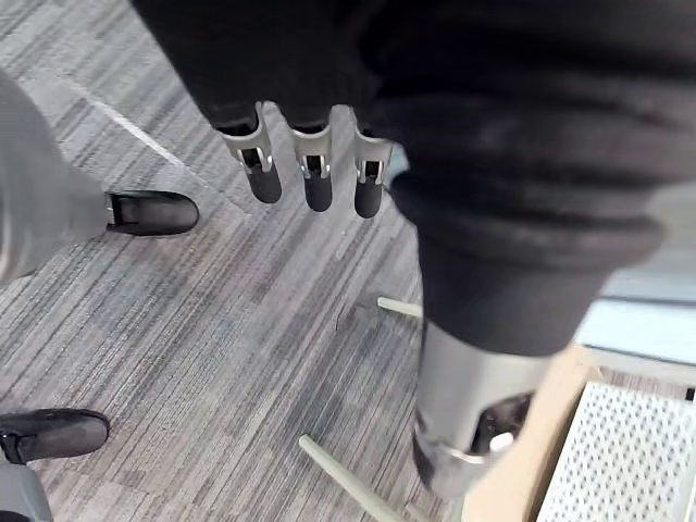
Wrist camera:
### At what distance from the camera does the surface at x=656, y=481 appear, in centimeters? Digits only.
37.3

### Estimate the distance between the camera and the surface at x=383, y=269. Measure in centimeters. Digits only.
78.2

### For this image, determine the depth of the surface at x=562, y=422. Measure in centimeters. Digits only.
47.0

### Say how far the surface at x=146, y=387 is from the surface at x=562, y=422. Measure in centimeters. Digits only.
64.8

